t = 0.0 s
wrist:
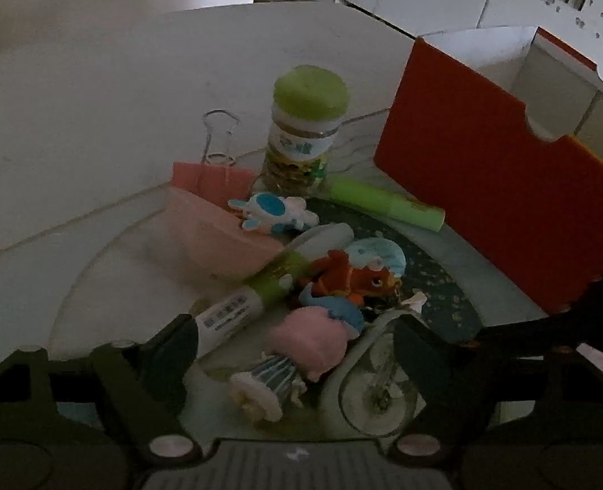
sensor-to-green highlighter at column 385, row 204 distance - 11.0 inches.
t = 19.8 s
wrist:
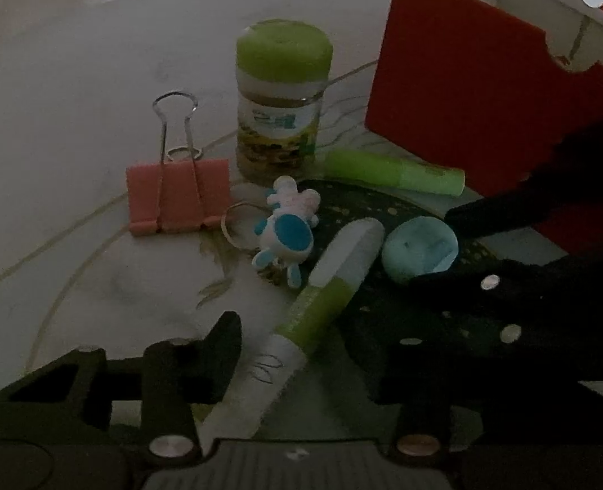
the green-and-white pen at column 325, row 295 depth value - 6.5 inches.
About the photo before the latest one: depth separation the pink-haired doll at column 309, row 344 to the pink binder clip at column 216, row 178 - 2.5 inches.
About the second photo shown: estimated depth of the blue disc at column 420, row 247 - 7.2 inches.
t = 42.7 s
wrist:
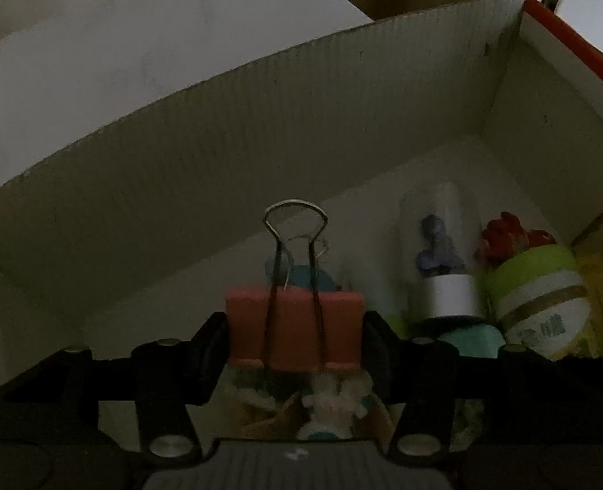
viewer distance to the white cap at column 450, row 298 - 6.9 inches.
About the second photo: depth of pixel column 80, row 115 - 9.8 inches.
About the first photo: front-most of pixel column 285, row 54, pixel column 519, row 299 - Pixel column 519, row 299.
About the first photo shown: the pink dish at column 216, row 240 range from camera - 8.0 inches.
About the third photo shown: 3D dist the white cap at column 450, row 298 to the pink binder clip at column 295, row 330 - 2.8 inches.
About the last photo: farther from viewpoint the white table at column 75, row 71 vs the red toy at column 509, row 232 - The white table.
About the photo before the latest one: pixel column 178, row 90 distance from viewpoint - 10.8 inches.
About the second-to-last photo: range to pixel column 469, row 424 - 6.0 inches.
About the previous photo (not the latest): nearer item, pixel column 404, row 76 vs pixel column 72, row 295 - Pixel column 72, row 295.
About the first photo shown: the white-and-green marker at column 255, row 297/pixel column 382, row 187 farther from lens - Pixel column 382, row 187.
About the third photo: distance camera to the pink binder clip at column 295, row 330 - 5.8 inches.
